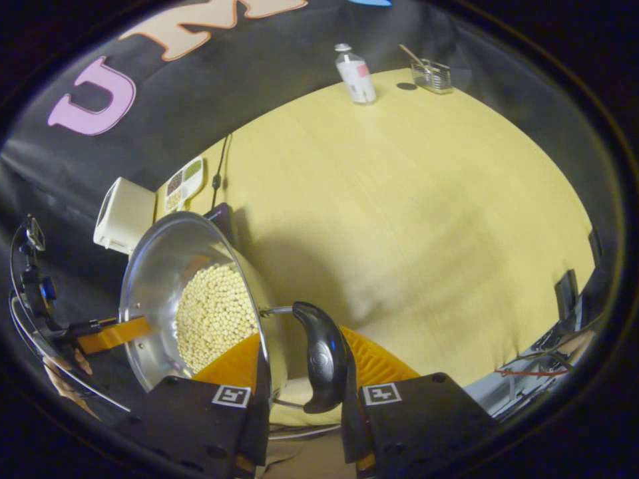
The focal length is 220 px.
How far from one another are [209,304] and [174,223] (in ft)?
0.37

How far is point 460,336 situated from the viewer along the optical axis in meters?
0.20

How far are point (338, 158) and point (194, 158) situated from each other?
46.8 cm

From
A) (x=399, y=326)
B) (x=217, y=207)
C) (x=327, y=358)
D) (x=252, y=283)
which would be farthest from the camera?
(x=217, y=207)

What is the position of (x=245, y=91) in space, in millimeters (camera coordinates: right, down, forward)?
(-179, -438, 401)

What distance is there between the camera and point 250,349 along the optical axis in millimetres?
107

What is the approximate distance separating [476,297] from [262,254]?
0.33 m

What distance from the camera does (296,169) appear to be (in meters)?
0.38

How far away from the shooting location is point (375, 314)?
25.3 centimetres

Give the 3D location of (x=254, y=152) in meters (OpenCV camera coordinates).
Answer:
(-0.148, -0.235, 0.449)

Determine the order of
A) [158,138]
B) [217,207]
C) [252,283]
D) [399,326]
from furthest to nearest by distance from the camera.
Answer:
[158,138], [217,207], [399,326], [252,283]

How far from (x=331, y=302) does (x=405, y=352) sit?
0.13 meters

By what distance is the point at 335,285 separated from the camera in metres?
0.29

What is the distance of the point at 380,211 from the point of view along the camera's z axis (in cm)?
30.1

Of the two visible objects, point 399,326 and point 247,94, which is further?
point 247,94

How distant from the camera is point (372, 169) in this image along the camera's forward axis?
330mm

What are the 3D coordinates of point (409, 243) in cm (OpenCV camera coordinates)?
(12.1, 0.6, 27.0)

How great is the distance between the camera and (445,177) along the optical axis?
0.925 ft

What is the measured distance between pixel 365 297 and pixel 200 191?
1.542ft

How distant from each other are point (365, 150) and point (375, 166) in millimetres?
48

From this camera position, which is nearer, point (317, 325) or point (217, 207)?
point (317, 325)

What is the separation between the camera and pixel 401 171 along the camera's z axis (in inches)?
12.26

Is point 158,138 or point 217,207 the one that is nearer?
point 217,207
